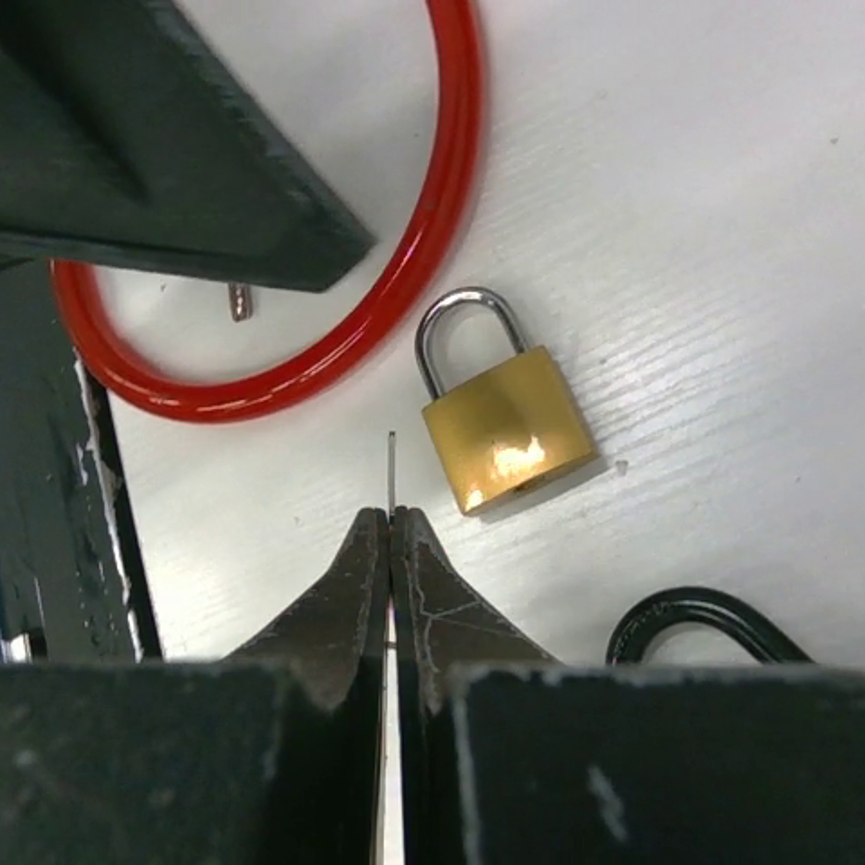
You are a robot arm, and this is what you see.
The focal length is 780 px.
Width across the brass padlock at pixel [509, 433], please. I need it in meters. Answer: 0.036 m.
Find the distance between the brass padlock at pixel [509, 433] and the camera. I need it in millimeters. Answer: 194 mm.
